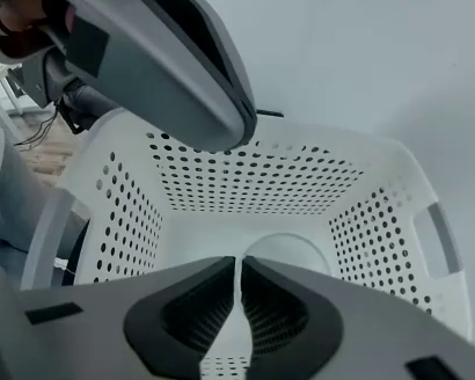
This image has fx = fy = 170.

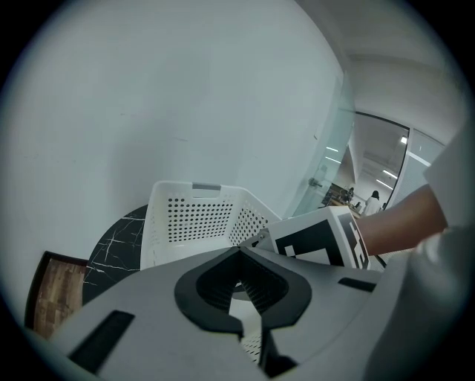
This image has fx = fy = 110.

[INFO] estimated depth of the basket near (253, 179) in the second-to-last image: 9.0 inches
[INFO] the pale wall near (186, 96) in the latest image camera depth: 14.6 inches
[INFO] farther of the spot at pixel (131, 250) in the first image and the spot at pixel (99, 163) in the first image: the spot at pixel (131, 250) in the first image
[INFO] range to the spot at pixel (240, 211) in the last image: 14.4 inches
